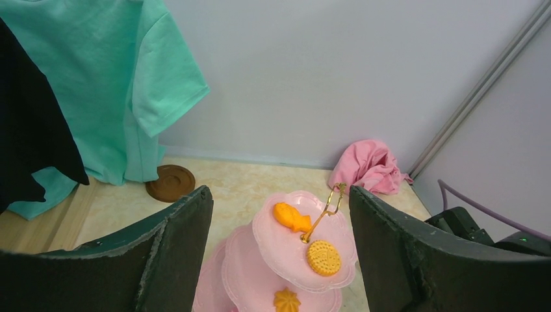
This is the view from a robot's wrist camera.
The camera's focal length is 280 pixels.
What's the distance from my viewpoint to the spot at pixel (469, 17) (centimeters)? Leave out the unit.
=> 67.5
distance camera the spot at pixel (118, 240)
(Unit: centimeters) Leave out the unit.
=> 7.8
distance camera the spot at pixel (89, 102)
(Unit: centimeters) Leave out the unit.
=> 47.9
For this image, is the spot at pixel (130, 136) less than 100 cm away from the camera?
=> yes
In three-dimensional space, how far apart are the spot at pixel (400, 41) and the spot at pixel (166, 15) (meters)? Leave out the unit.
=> 0.553
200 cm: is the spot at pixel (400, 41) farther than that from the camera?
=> no
